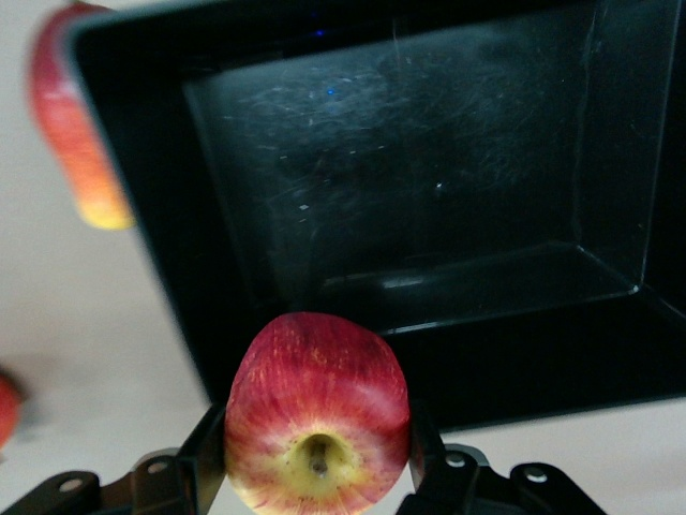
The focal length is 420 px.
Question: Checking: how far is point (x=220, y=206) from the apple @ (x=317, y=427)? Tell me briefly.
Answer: My estimate is 19.7 cm.

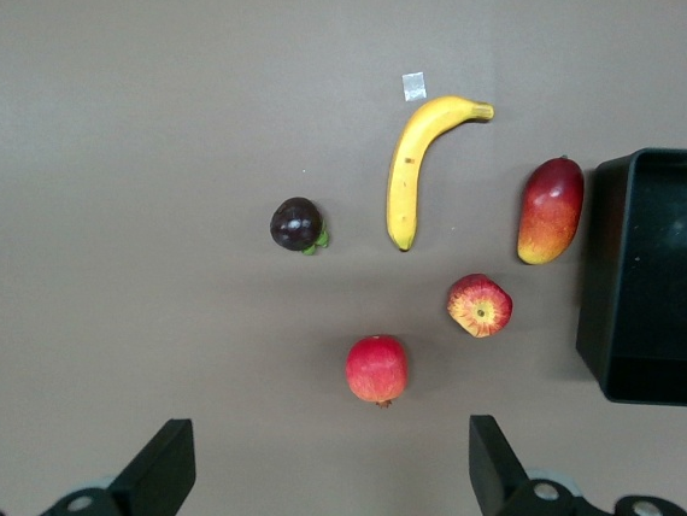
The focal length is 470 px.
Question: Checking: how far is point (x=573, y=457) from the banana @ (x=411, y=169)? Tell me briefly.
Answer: My estimate is 43.0 cm.

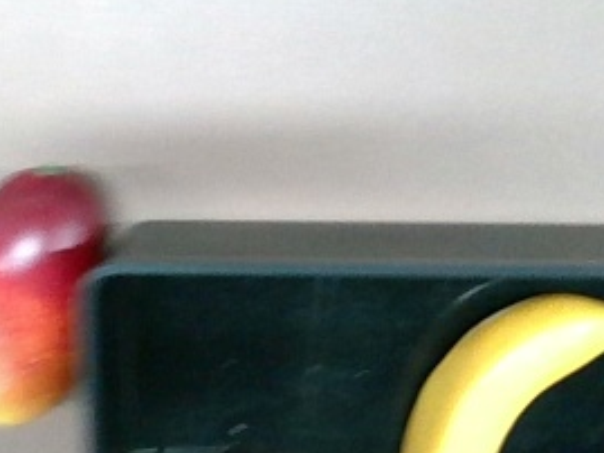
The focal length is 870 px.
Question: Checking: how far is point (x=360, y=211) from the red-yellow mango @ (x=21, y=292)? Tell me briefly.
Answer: My estimate is 16.0 cm.

